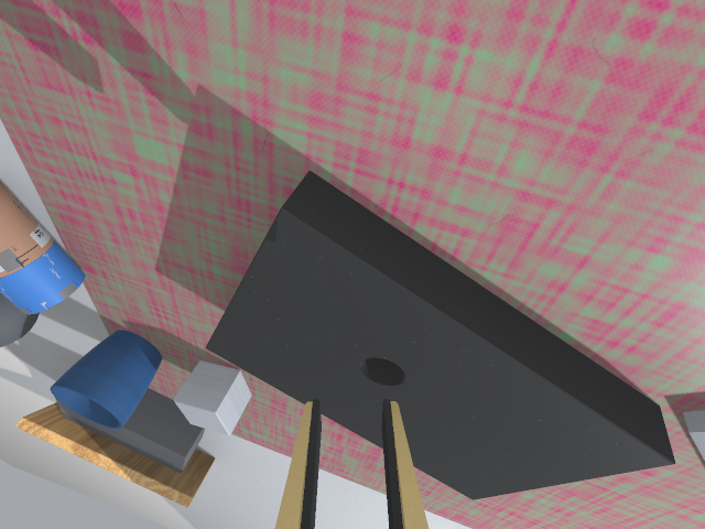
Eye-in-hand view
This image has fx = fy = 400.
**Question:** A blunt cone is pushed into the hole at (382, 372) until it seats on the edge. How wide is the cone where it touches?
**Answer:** 1.8 cm

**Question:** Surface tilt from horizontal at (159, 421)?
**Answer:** 90°

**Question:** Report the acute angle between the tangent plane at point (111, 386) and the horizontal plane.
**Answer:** 87°

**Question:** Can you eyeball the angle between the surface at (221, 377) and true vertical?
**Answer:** 0°

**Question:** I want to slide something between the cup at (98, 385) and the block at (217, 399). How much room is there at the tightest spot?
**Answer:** 2.9 cm

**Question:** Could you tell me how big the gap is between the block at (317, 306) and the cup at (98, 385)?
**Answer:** 8.5 cm

